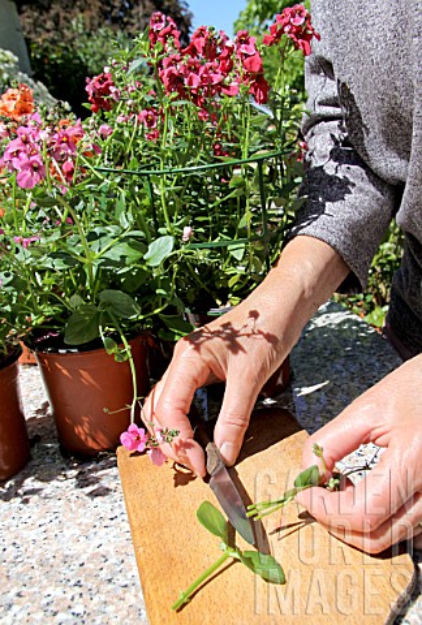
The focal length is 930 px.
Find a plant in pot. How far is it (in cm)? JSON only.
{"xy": [205, 152], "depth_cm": 81.0}
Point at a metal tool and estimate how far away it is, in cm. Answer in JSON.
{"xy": [222, 477], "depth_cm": 70.2}
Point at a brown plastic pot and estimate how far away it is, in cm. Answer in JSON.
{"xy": [91, 396], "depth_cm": 76.7}
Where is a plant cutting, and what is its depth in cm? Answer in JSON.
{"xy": [229, 552], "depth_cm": 64.7}
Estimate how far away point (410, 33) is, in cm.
77.8
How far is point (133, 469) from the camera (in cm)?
75.4
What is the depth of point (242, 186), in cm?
79.8
